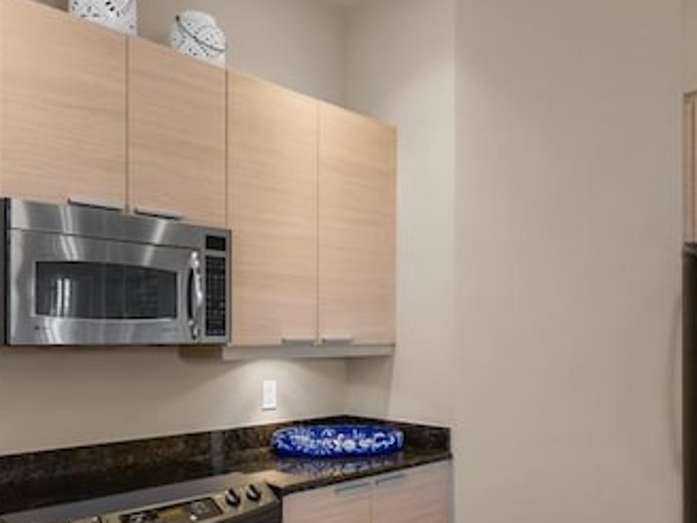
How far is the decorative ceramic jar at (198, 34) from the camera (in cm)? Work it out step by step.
Opposite edges: (171, 26), (227, 43)
Physical span ≈ 20.8 cm
Span in pixels = sqrt((227 - 171)^2 + (43 - 26)^2) = 59 px
Focal length ≈ 680 px
Distance = focal length * physical span / span in pixels = 680 * 20.8 / 59 = 239.7 cm
